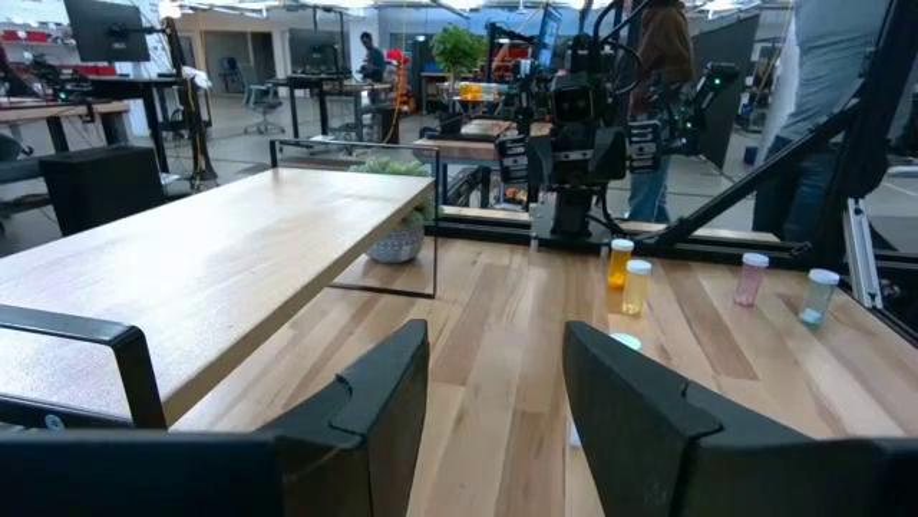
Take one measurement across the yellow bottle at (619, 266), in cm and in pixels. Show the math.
Real size ≈ 6.5 cm
Opposite edges: (617, 288), (623, 240)
Size in pixels = √((623 - 617)² + (288 - 240)²) = 48 px
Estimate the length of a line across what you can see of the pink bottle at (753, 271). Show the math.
Real size ≈ 6.3 cm
Opposite edges: (746, 304), (757, 254)
Size in pixels = √((757 - 746)² + (304 - 254)²) = 51 px
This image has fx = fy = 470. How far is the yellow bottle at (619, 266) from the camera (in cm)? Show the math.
Distance from the camera = focal length × real size / size in pixels = 470 × 6.5 / 48 = 63.6 cm
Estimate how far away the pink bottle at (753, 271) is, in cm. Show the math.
Distance from the camera = focal length × real size / size in pixels = 470 × 6.3 / 51 = 58.1 cm
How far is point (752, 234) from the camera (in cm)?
76.6
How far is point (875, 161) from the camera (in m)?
0.599
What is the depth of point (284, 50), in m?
4.237
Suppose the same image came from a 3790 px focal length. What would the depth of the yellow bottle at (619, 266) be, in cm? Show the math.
Distance from the camera = focal length × real size / size in pixels = 3790 × 6.5 / 48 = 513.2 cm
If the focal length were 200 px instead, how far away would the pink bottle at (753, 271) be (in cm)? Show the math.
Distance from the camera = focal length × real size / size in pixels = 200 × 6.3 / 51 = 24.7 cm
